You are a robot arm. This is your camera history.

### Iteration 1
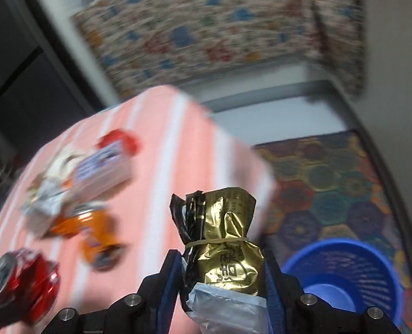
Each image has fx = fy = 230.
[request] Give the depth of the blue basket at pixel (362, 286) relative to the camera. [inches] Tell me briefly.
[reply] The blue basket at pixel (362, 286) sits about 14.8 inches away.

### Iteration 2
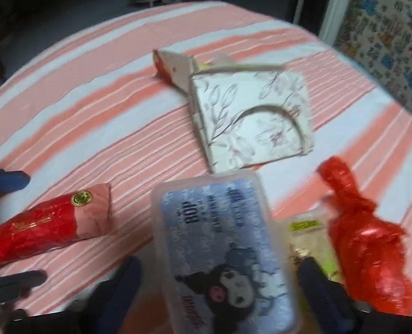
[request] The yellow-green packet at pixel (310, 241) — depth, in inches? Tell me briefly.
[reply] Roughly 4.5 inches from the viewpoint.
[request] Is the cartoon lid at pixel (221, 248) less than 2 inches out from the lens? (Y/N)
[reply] N.
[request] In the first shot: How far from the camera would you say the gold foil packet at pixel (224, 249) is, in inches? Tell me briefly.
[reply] Close to 4.2 inches.
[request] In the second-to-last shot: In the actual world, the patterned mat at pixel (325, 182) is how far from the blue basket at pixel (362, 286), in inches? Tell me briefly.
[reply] Straight line: 15.7 inches.

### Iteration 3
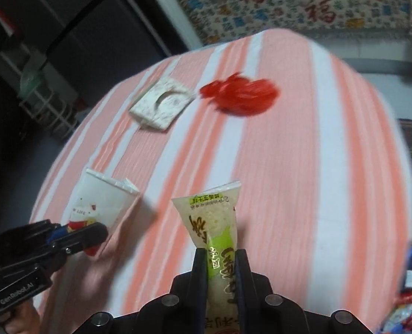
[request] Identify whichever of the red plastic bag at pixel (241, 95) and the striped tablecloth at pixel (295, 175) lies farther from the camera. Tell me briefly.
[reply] That would be the red plastic bag.
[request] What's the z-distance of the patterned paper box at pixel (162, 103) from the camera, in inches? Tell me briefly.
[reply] The camera is 12.9 inches from the patterned paper box at pixel (162, 103).
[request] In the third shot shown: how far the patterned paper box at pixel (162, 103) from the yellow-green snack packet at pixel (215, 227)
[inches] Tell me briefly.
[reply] Roughly 10.4 inches.
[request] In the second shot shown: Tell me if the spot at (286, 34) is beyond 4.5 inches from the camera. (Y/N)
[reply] Y.
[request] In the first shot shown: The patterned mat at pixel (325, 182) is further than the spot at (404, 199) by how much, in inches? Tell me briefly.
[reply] 9.7 inches, approximately.
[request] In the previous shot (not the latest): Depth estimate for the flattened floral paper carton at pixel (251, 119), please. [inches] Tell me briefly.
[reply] Around 5.4 inches.
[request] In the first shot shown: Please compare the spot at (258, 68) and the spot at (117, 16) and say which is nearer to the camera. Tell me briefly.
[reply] The spot at (117, 16) is closer to the camera.
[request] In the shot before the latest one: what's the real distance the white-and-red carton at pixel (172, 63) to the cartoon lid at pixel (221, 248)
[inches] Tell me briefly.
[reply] approx 5.8 inches
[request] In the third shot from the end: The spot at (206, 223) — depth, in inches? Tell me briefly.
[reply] 4.7 inches.
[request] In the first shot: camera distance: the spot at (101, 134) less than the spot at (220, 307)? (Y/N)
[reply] N.
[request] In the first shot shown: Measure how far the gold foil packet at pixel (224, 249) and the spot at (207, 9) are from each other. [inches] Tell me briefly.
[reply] I get 36.8 inches.
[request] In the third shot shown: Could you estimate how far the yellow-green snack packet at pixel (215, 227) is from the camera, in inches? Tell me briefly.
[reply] The yellow-green snack packet at pixel (215, 227) sits about 4.1 inches away.
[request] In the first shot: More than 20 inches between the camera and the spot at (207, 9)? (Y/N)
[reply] Y.
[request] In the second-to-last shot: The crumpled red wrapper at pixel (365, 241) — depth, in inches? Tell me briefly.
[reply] Roughly 4.1 inches.
